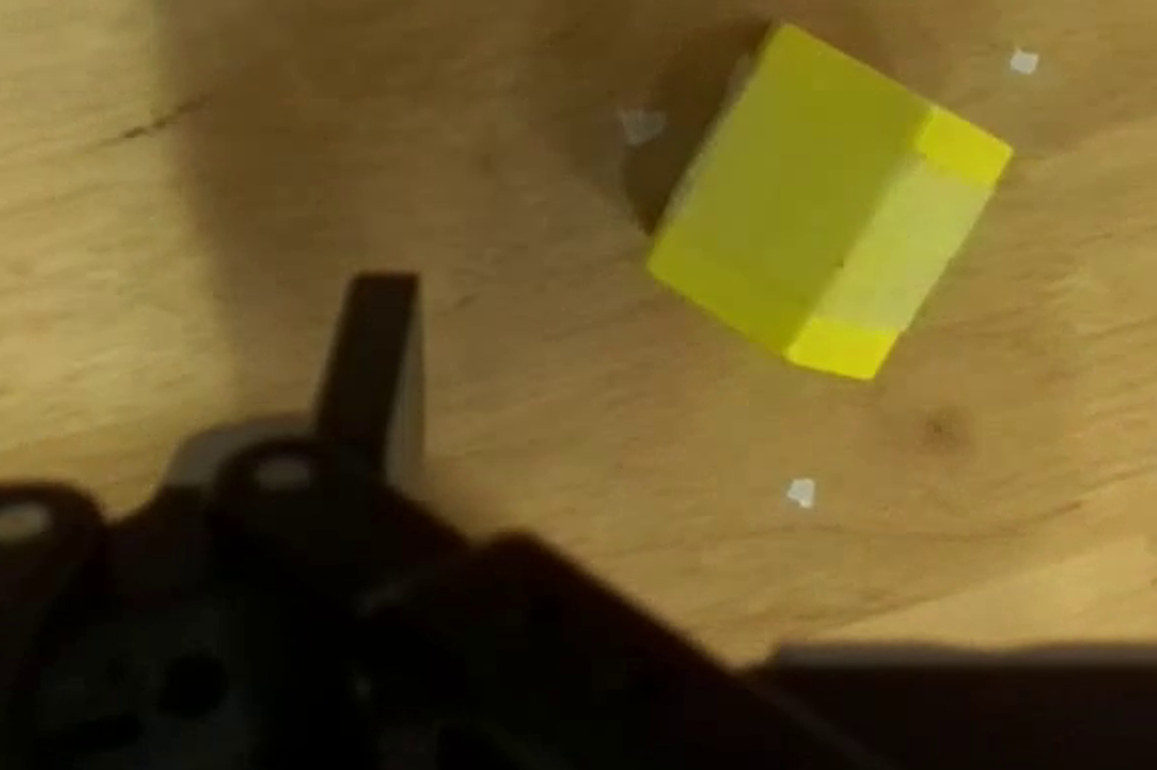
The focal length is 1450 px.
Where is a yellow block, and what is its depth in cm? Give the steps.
Location: (826, 201)
Edges: (752, 337), (894, 82)
Size in the image = sqrt((894 - 752)**2 + (337 - 82)**2) = 292 px
Physical size ~ 4.0 cm
Depth = focal length * physical size / size in the image = 1450 * 4.0 / 292 = 19.9 cm
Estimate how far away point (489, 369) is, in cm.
23.1
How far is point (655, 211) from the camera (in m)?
0.228
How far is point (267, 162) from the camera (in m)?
0.215
